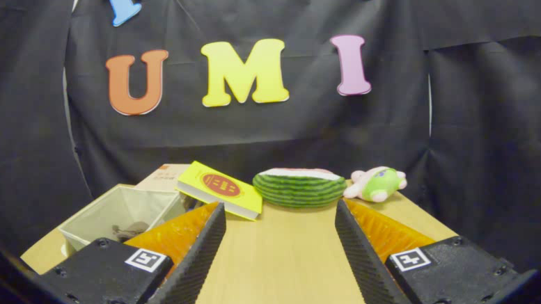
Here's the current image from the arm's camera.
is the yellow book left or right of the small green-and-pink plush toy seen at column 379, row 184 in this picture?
left
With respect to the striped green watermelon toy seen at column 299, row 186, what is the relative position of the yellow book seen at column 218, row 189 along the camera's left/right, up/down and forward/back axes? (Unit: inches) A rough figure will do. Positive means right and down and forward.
-10, +1, +0
